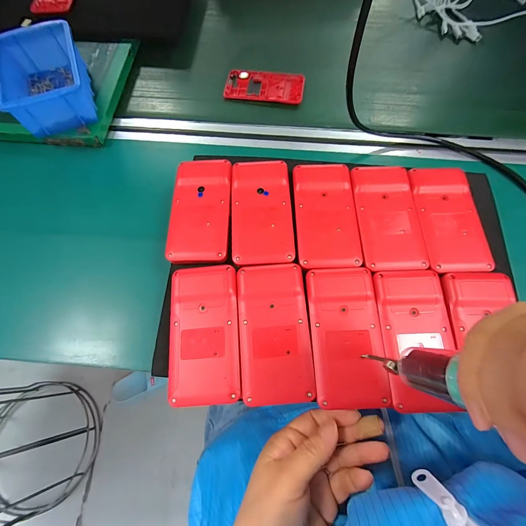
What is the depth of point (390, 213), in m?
0.275
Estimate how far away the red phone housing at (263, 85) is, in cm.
41.9
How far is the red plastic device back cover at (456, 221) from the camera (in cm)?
27.6
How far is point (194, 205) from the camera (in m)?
0.281
